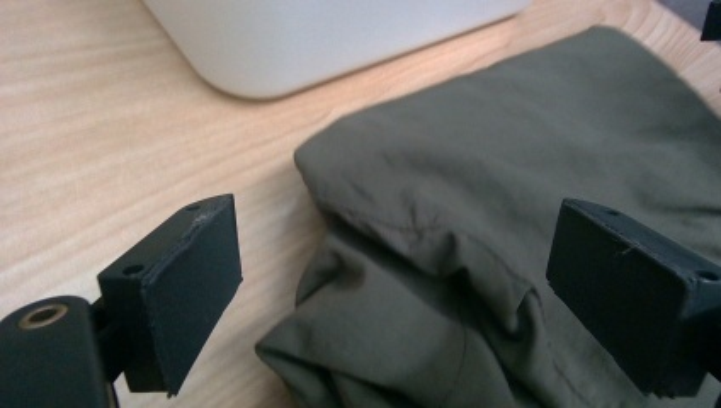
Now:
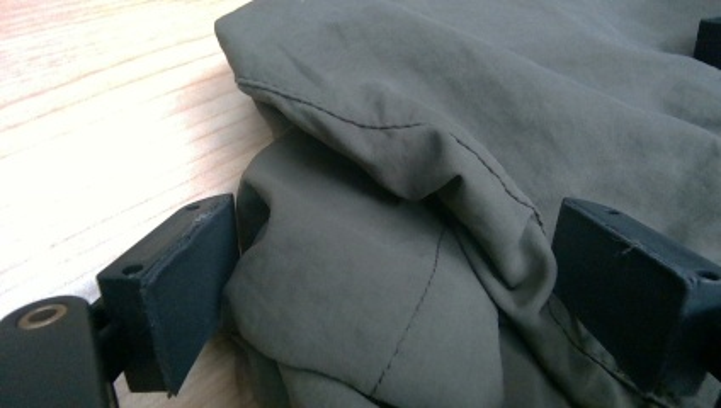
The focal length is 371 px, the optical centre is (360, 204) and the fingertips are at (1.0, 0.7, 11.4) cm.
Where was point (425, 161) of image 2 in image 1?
[445, 256]
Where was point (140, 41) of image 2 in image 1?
[222, 147]
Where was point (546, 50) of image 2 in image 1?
[534, 151]
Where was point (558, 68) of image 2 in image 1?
[543, 166]
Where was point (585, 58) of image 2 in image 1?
[563, 157]
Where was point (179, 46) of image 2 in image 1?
[252, 150]
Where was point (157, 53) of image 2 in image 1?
[235, 156]
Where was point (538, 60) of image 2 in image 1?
[527, 159]
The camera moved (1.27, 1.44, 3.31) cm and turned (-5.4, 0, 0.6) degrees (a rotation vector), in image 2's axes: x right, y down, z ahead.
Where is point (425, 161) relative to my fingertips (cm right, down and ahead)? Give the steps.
In image 1: (445, 256)
Lens distortion: small
Without the rotation = (445, 256) rotated by (5.4, 0, -0.6) degrees = (445, 220)
Disparity in y = 220 − 161 = 59 px
Pixels from centre = 220 − 204 = 16 px
Depth = (focal length × move down − pixels from centre × move ahead) ÷ disparity = (371 × 1.44 − 16 × 3.31) ÷ 59 = (534.24 − 52.96) ÷ 59 = 481.28 ÷ 59 = 8.2 cm
Right of the camera = (x − centre x) × depth ÷ focal length = (425 − 360) × 8.2 ÷ 371 = 1.4 cm
Down from the camera = (y − centre y) × depth ÷ focal length = (161 − 204) × 8.2 ÷ 371 = -1.0 cm
From the fingertips = (right, down, depth) − fingertips = (1.4, -1.0, 8.2) − (1.0, 0.7, 11.4) = (0.4, -1.7, -3.2) cm
Between the fingers? no
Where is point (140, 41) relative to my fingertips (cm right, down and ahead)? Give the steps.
In image 1: (222, 147)
Lens distortion: small
Without the rotation = (222, 147) rotated by (5.4, 0, -0.6) degrees = (219, 112)
Disparity in x = 219 − 140 = 79 px
Pixels from centre = 219 − 360 = -141 px
Depth = (focal length × move right − pixels from centre × move ahead) ÷ disparity = (371 × 1.27 − (-141) × 3.31) ÷ 79 = (471.17 − (-466.71)) ÷ 79 = 937.88 ÷ 79 = 11.9 cm
Right of the camera ≈ -7.2 cm
Down from the camera ≈ -5.3 cm
From the fingertips = (right, down, depth) − fingertips = (-7.2, -5.3, 11.9) − (1.0, 0.7, 11.4) = (-8.2, -6.0, 0.5) cm
Between the fingers? no
